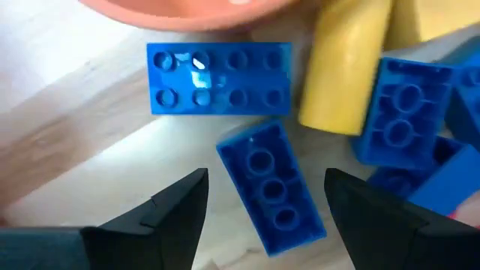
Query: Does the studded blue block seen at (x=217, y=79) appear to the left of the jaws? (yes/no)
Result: yes
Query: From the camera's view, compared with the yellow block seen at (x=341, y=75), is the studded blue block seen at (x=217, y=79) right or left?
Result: left
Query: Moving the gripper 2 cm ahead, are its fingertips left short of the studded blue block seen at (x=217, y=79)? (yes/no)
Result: no
